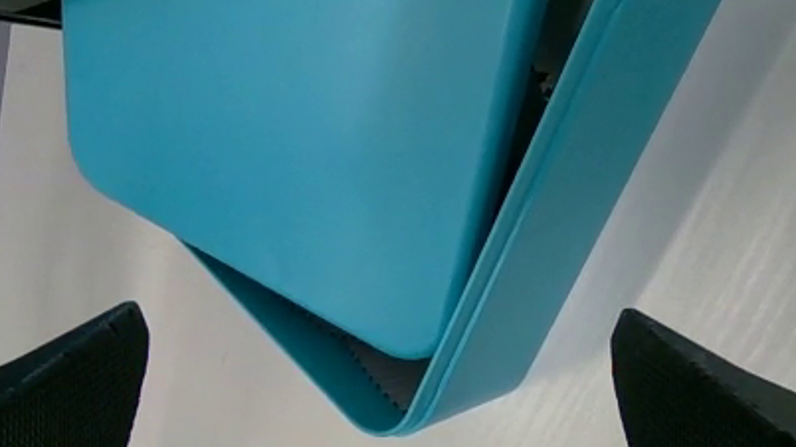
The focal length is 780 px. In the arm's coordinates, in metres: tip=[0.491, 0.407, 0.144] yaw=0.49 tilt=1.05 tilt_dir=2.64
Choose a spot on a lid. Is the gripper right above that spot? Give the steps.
Lid: at (298, 88)
Where the gripper would land: (652, 274)
Offset right in the picture ≈ -0.077 m
Offset up in the picture ≈ 0.056 m
Picture right, in the arm's axes = (cos(yaw), sin(yaw)) = (cos(0.49), sin(0.49)) = (0.882, 0.471)
Picture up, in the arm's axes = (-sin(yaw), cos(yaw)) = (-0.471, 0.882)
Move = offset right × picture right + offset up × picture up = -0.077 × (0.882, 0.471) + 0.056 × (-0.471, 0.882) = (-0.094, 0.013) m
Goal = tip + move = (0.491, 0.407) + (-0.094, 0.013) = (0.397, 0.420) m
Length of the move = √((-0.094)² + 0.013²) = 0.095 m
Lined up (within 0.02 m)? 0.095 ≥ 0.02, so no
